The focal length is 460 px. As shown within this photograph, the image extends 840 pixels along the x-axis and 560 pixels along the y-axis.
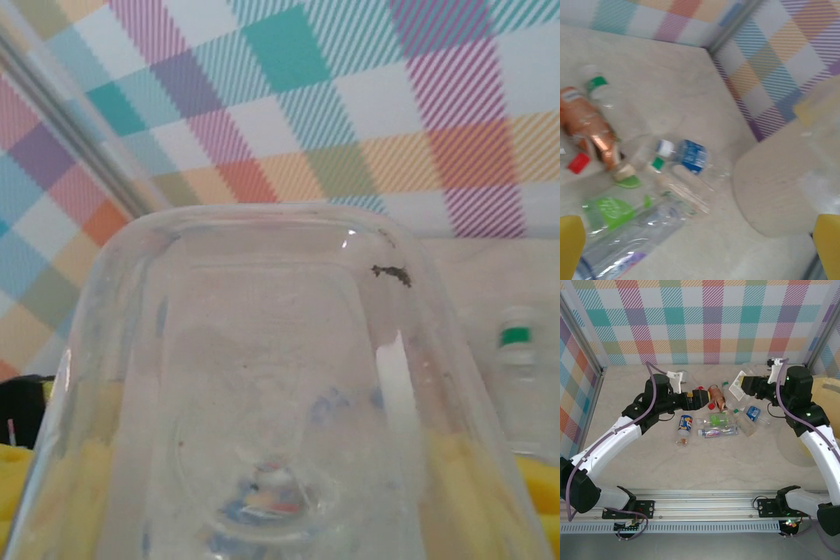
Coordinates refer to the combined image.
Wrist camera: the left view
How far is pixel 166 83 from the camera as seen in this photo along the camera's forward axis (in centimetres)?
64.9

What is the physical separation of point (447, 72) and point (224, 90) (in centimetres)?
28.9

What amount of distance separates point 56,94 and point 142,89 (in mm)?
200

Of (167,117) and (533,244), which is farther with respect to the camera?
(167,117)

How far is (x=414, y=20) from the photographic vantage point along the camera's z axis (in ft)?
1.456

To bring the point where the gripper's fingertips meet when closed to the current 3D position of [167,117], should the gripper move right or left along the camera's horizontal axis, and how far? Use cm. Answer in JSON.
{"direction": "left", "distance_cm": 17.4}

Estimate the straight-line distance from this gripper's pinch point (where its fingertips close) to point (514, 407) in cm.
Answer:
42.8

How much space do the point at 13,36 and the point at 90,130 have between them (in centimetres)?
17.4

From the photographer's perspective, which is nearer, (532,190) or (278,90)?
(532,190)

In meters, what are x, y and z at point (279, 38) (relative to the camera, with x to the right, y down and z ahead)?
(-0.001, -0.275, 0.522)

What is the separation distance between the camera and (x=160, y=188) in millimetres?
864

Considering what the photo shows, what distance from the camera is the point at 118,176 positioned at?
877 millimetres

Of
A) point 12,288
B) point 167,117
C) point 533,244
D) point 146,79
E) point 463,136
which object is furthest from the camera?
point 12,288

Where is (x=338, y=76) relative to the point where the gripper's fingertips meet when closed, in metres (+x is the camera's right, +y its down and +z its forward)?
(0.067, -0.269, 0.433)

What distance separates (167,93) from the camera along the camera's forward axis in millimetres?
664

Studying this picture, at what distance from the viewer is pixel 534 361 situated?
466mm

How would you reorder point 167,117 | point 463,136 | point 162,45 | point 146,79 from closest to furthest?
1. point 463,136
2. point 162,45
3. point 146,79
4. point 167,117

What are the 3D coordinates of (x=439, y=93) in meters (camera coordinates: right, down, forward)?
(0.170, -0.200, 0.490)

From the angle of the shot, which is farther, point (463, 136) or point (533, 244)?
point (533, 244)

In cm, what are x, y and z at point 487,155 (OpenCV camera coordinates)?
(23.6, -14.2, 52.3)

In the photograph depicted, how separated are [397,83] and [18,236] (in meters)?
0.638

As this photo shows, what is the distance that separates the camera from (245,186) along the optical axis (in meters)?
0.753

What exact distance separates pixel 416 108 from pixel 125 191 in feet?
1.951

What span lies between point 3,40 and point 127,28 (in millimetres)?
261

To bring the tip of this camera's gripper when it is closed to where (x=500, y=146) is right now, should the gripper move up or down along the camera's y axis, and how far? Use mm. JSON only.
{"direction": "up", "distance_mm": 183}

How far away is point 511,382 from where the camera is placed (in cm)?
46.0

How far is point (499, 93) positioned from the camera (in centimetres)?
46.4
